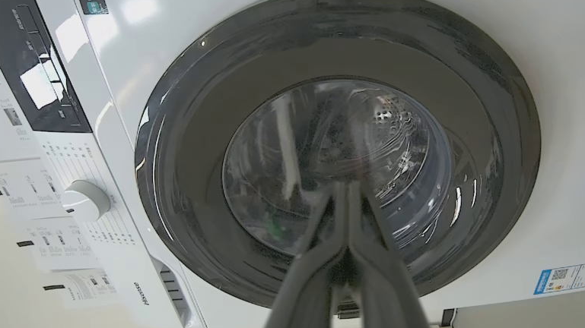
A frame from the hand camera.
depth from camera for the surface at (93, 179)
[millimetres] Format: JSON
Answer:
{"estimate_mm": 550}
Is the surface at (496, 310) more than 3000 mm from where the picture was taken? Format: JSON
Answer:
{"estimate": false}
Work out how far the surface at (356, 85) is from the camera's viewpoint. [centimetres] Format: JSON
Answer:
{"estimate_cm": 45.8}
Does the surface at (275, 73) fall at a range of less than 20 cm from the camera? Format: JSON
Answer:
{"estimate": false}
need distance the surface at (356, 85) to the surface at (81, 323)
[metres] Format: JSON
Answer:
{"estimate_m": 1.589}
